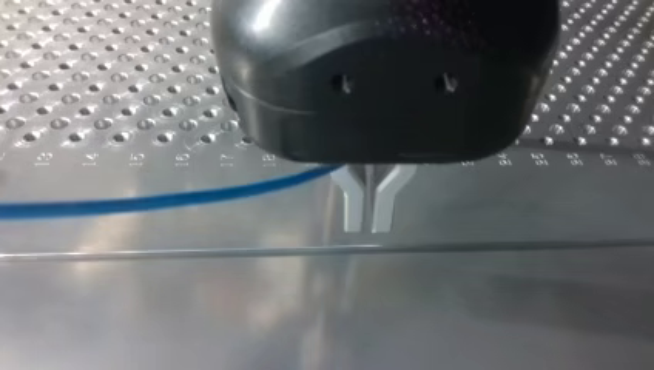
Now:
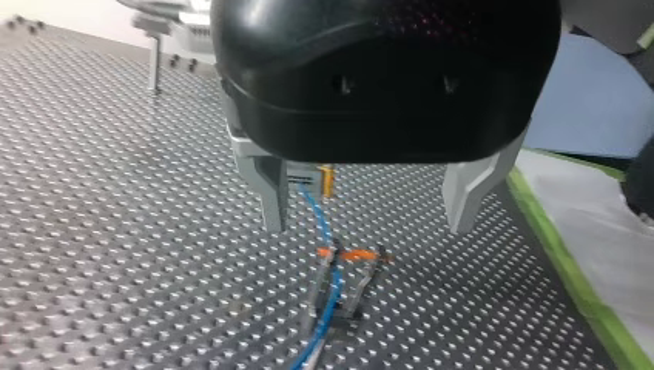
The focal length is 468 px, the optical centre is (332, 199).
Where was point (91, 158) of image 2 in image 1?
out of view
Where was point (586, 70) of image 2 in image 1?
out of view
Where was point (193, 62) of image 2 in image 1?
out of view
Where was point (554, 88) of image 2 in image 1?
out of view
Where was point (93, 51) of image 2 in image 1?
out of view
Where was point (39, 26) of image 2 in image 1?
out of view
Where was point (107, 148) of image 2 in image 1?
out of view
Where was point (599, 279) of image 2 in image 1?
out of view
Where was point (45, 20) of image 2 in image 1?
out of view
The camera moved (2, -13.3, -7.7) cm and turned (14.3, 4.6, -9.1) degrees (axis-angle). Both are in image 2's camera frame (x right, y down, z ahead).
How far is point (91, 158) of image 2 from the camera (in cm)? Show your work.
Match in image 1: out of view, so can't triangulate
Depth by eye ≈ 51.2 cm
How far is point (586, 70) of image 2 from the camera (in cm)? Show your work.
Match in image 1: out of view, so can't triangulate
Depth by eye ≈ 114.9 cm
